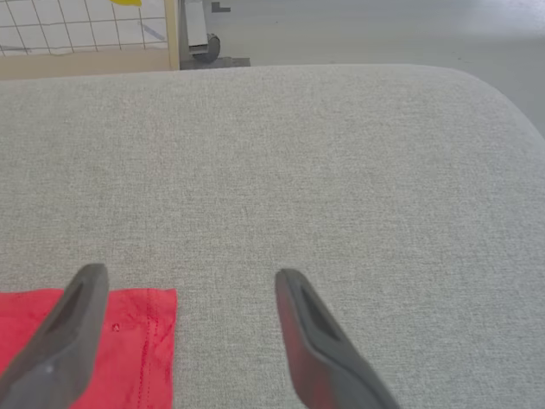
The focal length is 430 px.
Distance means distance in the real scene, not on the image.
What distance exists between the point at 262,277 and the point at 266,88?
19.2 cm

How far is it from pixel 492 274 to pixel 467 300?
2.9 cm

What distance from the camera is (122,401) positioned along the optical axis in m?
0.206

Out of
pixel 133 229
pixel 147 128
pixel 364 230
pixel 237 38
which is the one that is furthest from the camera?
pixel 237 38

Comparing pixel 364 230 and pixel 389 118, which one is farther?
pixel 389 118

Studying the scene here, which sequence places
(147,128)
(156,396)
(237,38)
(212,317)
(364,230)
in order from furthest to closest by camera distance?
(237,38) → (147,128) → (364,230) → (212,317) → (156,396)

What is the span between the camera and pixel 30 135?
0.316 m

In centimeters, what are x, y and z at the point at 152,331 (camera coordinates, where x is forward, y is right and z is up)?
(22.9, -6.6, -7.2)

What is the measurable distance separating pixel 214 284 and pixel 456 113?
0.260 meters

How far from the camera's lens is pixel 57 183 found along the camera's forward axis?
0.943 feet

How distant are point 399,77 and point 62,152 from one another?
0.999 feet

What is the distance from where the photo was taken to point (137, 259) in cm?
25.9

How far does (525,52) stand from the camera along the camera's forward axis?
1.161m

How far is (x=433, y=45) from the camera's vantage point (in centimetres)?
114.6

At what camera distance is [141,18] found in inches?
32.68

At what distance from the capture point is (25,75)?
2.851 ft

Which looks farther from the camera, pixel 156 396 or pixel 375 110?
pixel 375 110

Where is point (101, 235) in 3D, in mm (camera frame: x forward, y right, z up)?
(265, -111, -20)

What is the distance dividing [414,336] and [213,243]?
12.9 cm

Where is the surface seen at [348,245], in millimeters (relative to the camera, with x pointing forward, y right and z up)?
(293, 48, -27)

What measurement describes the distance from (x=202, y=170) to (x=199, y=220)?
46 mm

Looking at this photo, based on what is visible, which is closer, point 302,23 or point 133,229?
point 133,229

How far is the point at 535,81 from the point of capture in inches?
43.24
